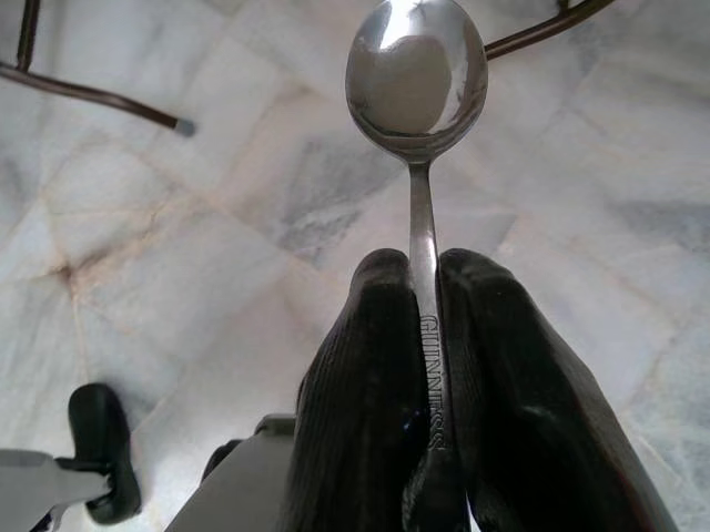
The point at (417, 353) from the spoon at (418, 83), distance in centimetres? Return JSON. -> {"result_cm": 8.1}
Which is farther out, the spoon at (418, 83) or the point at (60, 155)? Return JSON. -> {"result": "point at (60, 155)"}
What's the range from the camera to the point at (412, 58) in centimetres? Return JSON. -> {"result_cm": 11.6}
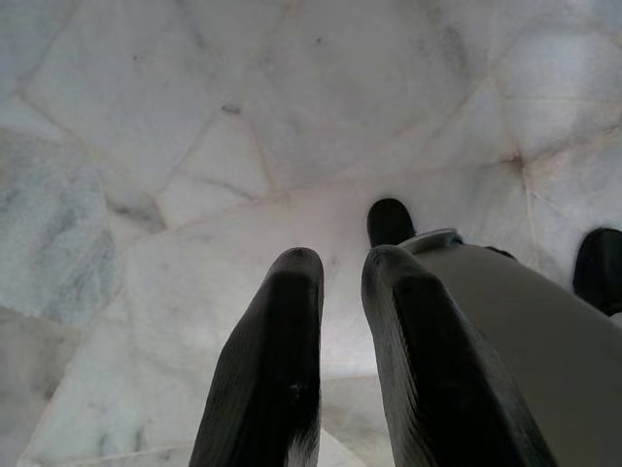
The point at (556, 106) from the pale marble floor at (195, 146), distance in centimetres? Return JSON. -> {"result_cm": 59.6}
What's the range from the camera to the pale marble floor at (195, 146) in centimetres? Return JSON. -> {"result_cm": 68.5}
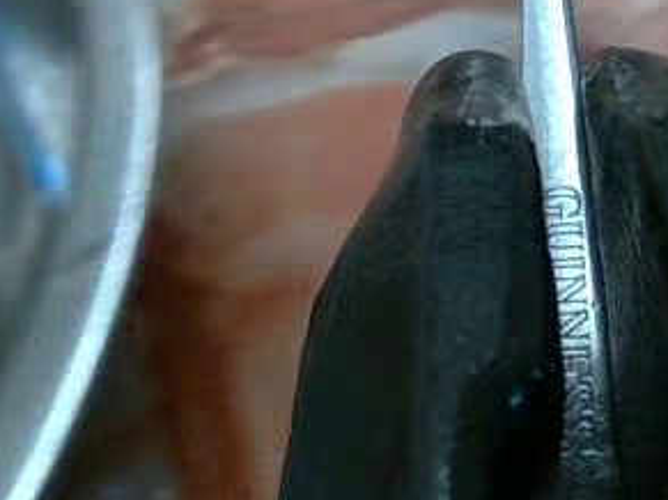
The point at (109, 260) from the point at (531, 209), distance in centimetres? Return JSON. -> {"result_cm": 4.7}
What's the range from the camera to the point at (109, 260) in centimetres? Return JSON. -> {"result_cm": 9.4}
